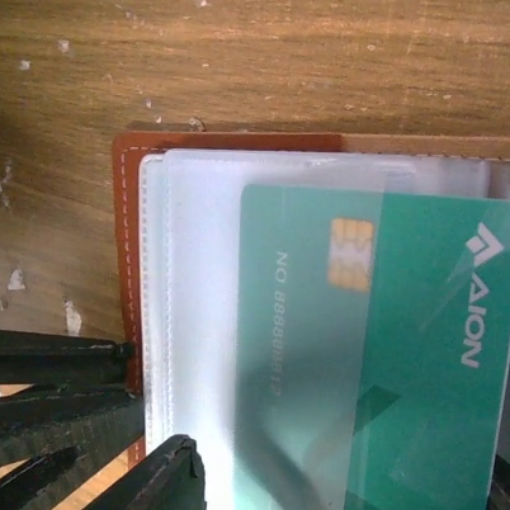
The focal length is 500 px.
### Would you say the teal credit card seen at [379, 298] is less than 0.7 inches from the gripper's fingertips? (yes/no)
No.

